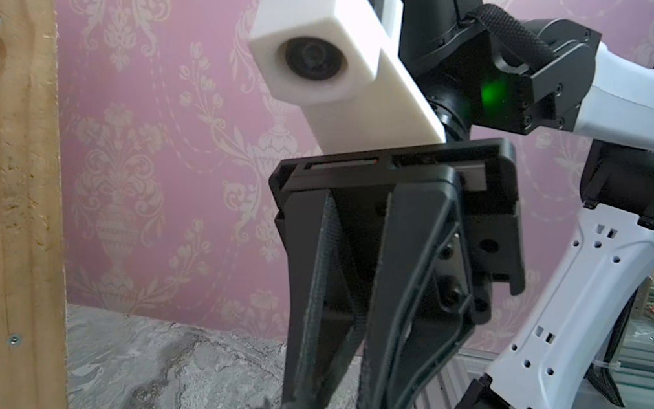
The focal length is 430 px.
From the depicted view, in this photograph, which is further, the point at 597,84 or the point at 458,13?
the point at 597,84

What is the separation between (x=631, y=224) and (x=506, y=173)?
0.32 m

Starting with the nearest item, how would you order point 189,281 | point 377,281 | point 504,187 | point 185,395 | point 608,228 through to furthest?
point 377,281 < point 504,187 < point 608,228 < point 185,395 < point 189,281

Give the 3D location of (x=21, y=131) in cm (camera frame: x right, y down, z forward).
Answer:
(-20.7, -4.6, 27.0)

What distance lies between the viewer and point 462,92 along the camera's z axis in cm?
26.2

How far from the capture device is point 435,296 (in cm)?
16.9

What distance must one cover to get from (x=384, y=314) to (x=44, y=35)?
273mm

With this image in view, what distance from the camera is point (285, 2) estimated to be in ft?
0.41

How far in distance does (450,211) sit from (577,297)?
333mm

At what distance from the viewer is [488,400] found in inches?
17.26

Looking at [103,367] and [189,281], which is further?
[189,281]

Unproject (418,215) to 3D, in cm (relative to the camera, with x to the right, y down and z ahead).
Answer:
(3.0, 0.3, 15.3)

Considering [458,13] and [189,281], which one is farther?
[189,281]

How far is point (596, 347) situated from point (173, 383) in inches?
19.33

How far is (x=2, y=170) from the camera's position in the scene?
0.27 m

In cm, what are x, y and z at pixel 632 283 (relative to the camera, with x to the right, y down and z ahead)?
(26.3, 6.2, 41.9)

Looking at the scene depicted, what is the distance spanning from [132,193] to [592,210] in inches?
25.92

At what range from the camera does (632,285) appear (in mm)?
420

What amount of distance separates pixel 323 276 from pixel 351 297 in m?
0.03

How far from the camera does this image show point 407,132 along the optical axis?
0.586 feet

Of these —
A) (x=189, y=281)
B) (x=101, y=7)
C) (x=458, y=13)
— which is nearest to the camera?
(x=458, y=13)

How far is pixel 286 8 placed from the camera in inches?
4.93

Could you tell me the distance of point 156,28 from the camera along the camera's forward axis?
2.153 feet
